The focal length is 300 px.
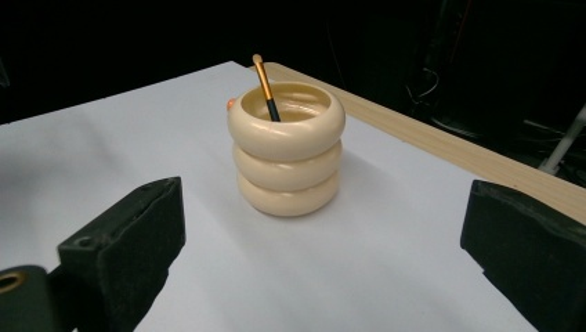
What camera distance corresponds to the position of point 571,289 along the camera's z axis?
6.1cm

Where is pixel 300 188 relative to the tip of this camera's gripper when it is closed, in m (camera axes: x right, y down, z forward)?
(-0.002, 0.010, 0.144)

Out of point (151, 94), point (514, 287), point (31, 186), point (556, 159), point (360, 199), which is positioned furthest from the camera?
point (556, 159)

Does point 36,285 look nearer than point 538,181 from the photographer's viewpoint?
Yes

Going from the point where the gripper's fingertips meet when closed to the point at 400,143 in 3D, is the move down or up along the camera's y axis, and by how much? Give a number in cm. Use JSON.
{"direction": "up", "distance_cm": 3.8}

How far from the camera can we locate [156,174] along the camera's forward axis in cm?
33.6

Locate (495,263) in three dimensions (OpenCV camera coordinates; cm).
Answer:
(5.2, 2.4, 7.5)

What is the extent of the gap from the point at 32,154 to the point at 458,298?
488mm

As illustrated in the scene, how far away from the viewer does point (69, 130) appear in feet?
1.370

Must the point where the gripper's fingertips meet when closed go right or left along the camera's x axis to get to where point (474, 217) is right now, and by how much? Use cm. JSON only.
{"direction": "right", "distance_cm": 4.0}

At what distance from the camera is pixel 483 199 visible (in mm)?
77

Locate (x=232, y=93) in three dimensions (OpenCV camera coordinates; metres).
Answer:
(-0.098, -0.123, 0.499)

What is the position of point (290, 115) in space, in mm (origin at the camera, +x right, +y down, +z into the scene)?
(-1, -52, 305)

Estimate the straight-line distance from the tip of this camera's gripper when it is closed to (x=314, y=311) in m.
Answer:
0.137

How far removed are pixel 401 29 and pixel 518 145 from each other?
2.825ft

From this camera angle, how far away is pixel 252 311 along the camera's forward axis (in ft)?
0.698

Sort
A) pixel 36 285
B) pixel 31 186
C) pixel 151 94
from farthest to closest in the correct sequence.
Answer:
pixel 151 94
pixel 31 186
pixel 36 285

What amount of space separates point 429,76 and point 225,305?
1.589 meters

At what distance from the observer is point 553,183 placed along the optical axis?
343mm

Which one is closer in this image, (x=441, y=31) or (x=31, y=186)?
(x=31, y=186)

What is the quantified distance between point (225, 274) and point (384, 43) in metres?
1.264

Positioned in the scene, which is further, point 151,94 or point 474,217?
point 151,94

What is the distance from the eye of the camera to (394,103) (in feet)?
4.412

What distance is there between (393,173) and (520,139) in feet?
5.044

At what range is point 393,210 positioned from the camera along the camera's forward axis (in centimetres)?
28.5

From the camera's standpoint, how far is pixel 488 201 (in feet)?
0.247
